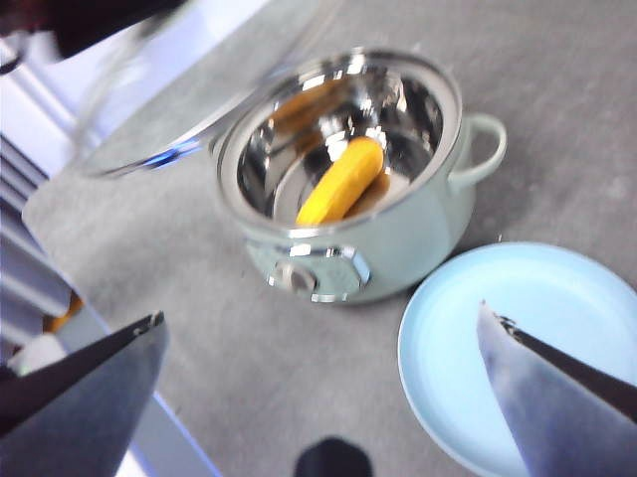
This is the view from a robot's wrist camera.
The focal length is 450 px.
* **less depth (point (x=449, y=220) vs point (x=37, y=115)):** Point (x=449, y=220)
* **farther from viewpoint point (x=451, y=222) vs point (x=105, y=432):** Point (x=451, y=222)
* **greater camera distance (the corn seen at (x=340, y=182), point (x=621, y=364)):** The corn seen at (x=340, y=182)
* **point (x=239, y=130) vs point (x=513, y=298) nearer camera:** Point (x=513, y=298)
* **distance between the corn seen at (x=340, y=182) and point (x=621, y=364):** 282 mm
